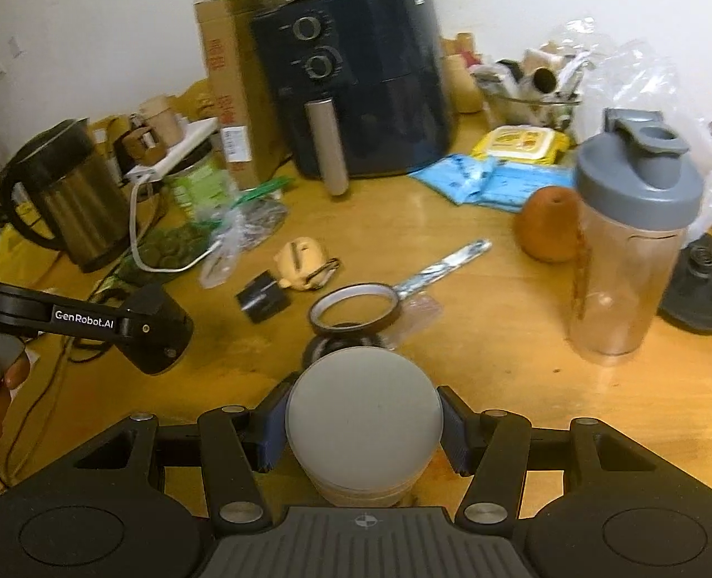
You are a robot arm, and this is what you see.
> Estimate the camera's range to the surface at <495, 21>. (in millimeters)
640
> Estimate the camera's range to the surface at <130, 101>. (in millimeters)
1072
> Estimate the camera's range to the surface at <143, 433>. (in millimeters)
79
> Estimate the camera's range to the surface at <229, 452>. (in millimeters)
76
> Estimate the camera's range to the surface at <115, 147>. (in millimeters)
737
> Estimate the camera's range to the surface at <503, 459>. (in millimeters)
73
